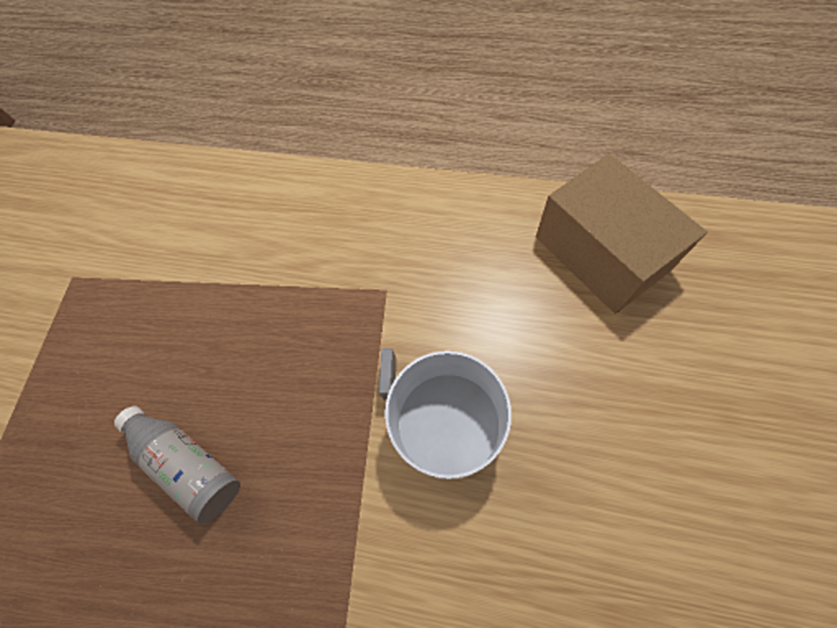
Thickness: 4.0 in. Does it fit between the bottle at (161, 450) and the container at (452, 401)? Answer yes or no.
Yes.

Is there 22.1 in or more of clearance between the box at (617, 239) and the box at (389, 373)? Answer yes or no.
No.

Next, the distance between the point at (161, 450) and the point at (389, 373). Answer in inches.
10.3 in.

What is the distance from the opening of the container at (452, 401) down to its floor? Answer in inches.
3.2 in.

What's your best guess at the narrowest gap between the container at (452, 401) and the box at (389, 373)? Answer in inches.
0.3 in.

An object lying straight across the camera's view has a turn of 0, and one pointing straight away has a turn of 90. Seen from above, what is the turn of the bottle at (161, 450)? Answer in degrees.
35 degrees.

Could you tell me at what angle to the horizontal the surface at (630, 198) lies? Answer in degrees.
0 degrees.

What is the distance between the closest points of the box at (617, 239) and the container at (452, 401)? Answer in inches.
7.5 in.

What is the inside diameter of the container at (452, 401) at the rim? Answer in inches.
4.8 in.

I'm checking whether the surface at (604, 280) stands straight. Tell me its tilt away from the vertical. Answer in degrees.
0 degrees.

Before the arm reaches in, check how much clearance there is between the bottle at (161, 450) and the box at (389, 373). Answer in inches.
7.2 in.

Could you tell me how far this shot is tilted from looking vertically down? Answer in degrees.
23 degrees.

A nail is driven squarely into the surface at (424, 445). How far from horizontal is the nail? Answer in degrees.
90 degrees.

